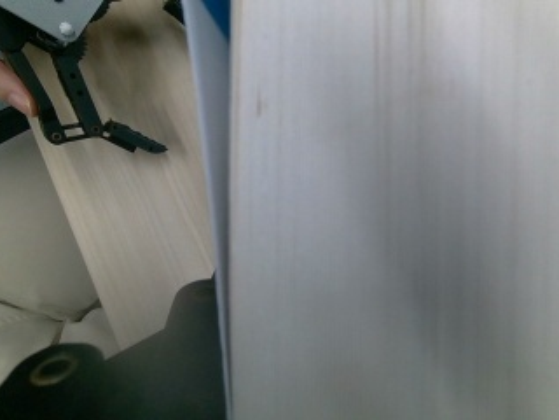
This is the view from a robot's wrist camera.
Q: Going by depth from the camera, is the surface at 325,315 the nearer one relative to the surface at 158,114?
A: yep
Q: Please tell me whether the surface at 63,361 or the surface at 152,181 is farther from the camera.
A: surface at 152,181
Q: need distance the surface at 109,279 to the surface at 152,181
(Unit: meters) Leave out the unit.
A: 0.079
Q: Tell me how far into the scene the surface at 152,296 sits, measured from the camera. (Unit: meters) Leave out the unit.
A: 0.284
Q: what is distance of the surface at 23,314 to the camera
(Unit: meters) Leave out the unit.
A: 0.368
